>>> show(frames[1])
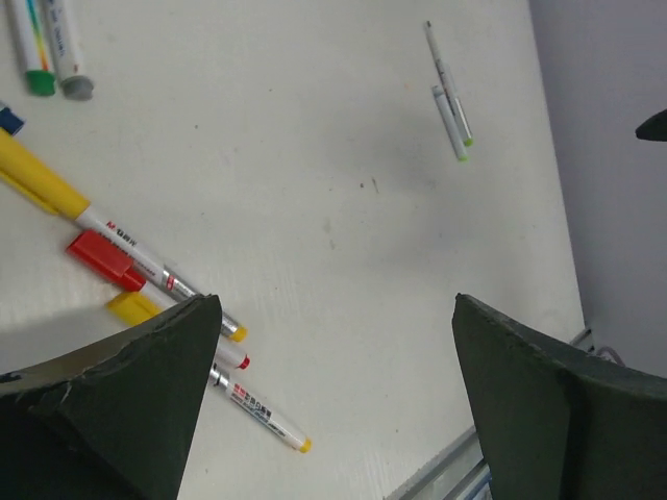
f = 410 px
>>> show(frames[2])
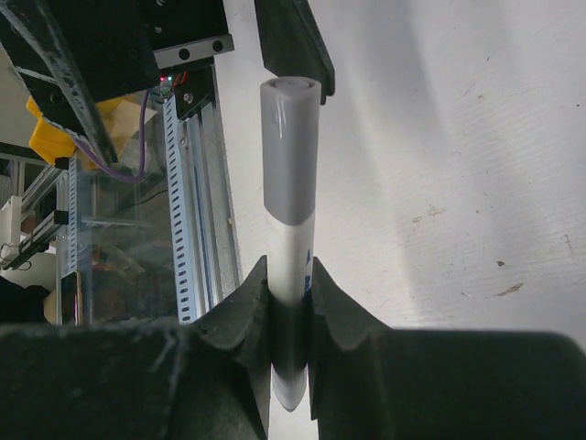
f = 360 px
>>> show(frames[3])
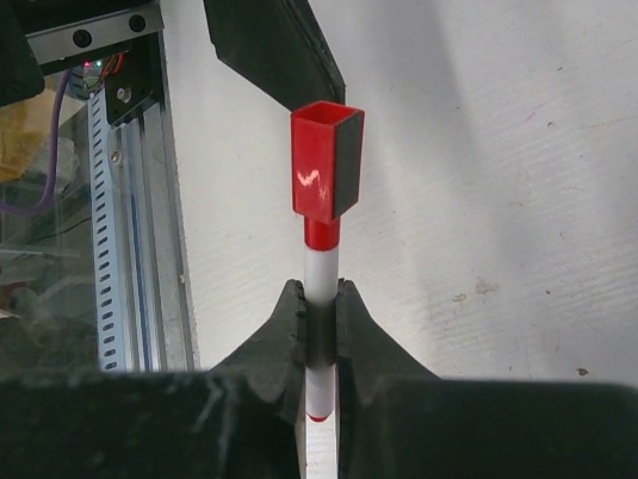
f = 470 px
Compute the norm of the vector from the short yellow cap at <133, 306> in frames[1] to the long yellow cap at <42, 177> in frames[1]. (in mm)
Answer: 65 mm.
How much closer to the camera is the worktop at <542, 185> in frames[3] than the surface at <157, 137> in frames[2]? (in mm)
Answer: 314 mm.
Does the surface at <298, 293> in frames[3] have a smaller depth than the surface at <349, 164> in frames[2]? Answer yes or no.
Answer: Yes.
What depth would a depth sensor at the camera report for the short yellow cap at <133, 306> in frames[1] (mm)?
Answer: 183 mm.
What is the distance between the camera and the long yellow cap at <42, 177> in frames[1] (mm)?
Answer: 165 mm.
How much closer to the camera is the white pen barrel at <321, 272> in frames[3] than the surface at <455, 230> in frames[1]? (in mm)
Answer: 294 mm.
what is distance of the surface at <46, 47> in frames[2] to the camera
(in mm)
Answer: 123 mm.
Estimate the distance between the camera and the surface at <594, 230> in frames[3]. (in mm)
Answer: 195 mm.
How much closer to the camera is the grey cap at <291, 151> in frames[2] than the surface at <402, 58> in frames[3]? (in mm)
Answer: 185 mm.
